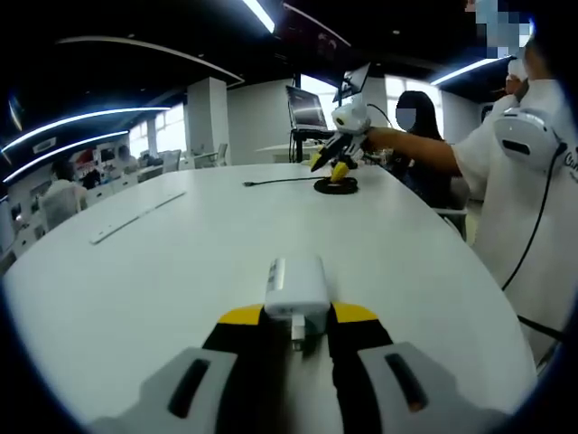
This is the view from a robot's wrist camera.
From the viewpoint of this photo, the spot at pixel column 372, row 79 is 3.573m away.
From the viewpoint of this photo, the spot at pixel column 351, row 137 is 0.408m away.
From the viewpoint of this photo, the spot at pixel column 304, row 74 is 0.782m away.
From the viewpoint of this photo, the spot at pixel column 377, row 132 is 0.393m away.
From the viewpoint of this photo, the spot at pixel column 301, row 333 is 0.082m away.
From the viewpoint of this photo, the spot at pixel column 172, row 268 is 0.170m away.
The distance from the camera to the spot at pixel column 359, row 71 comes out to 1.253m.
